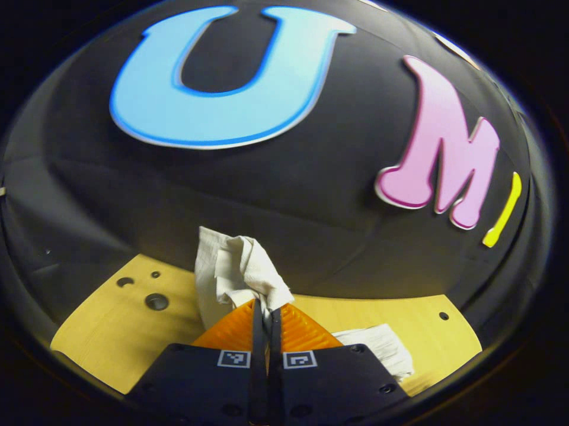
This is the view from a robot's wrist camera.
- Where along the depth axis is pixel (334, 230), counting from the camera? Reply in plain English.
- The z-distance from the camera to pixel (334, 230) is 27.3 cm.
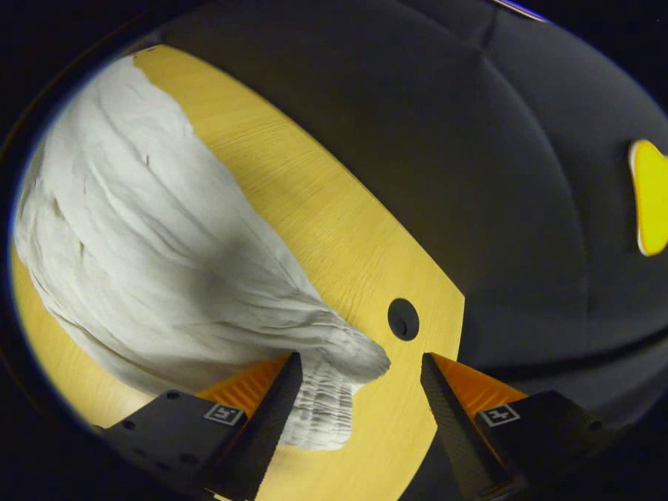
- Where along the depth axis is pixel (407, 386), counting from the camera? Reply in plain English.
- The z-distance from the camera to pixel (407, 386) is 21.9 cm.
